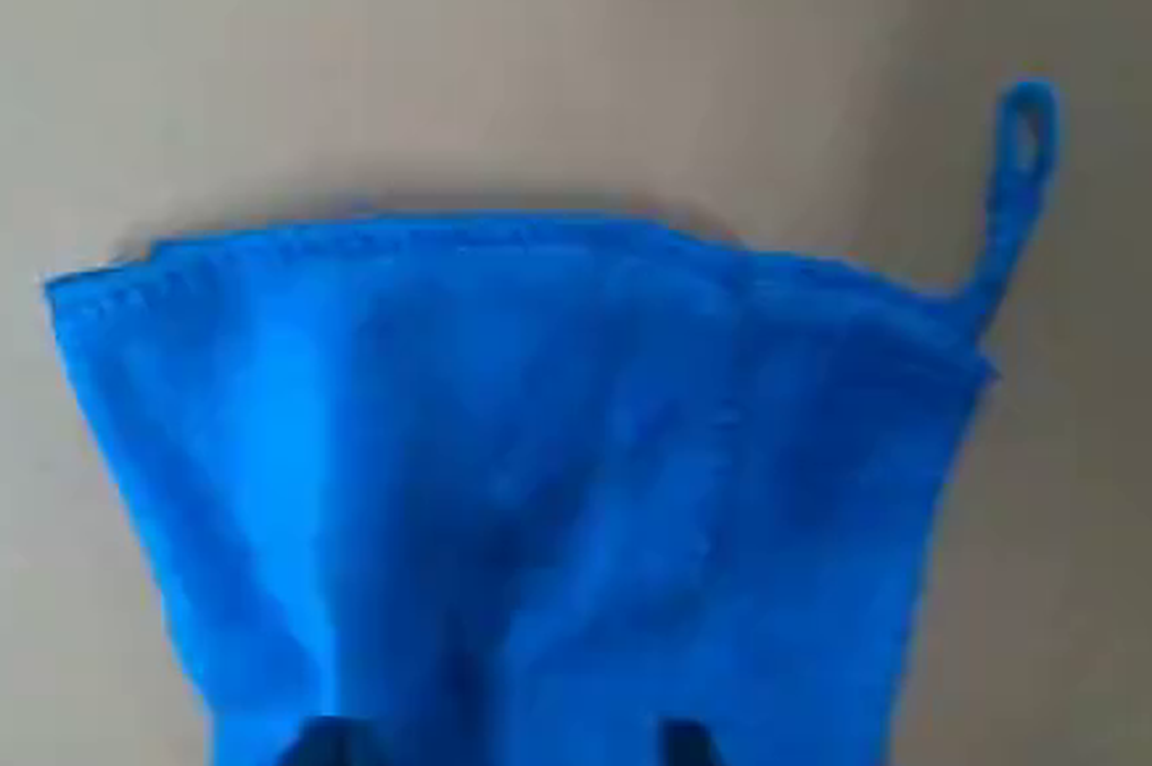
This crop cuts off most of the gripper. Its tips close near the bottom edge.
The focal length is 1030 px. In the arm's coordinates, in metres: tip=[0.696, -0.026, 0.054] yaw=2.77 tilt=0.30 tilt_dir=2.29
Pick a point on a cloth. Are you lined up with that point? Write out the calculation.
Cloth: pixel (513, 489)
Spot straight below the gripper: (477, 674)
Gap right in the picture ~ 0.007 m
Gap up in the picture ~ 0.034 m
Picture right, in the arm's axes = (cos(yaw), sin(yaw)) = (cos(2.77), sin(2.77)) = (-0.932, 0.363)
Picture up, in the arm's axes = (-sin(yaw), cos(yaw)) = (-0.363, -0.932)
Move = gap right * picture right + gap up * picture up = 0.007 * (-0.932, 0.363) + 0.034 * (-0.363, -0.932) = (-0.019, -0.029) m
Goal = tip + move = (0.696, -0.026) + (-0.019, -0.029) = (0.677, -0.055) m
Distance to move = sqrt((-0.019)**2 + (-0.029)**2) = 0.035 m
Lined up (within 0.02 m)? 0.035 >= 0.02, so no
